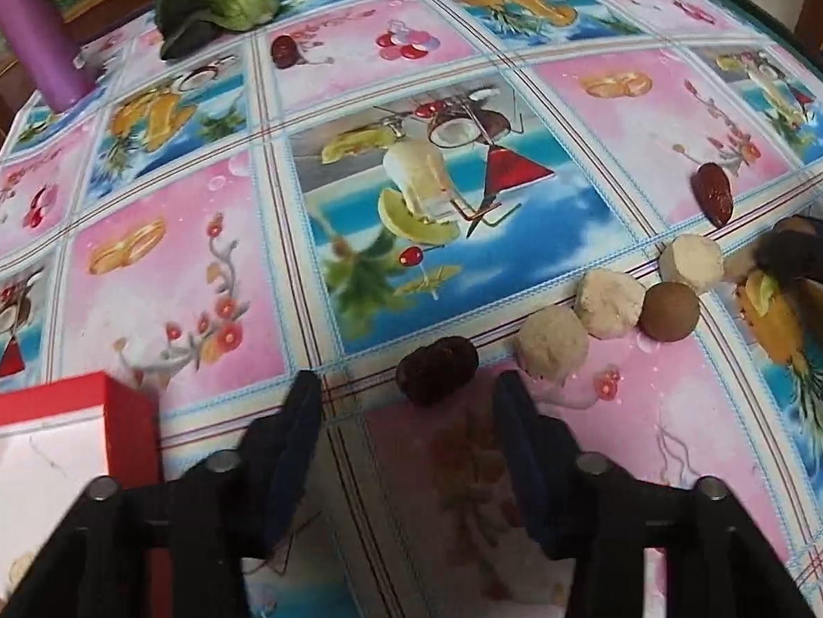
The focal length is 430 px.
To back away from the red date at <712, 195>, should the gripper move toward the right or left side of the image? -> left
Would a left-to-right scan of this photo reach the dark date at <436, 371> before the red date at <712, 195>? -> yes
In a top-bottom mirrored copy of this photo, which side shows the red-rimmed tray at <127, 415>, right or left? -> left
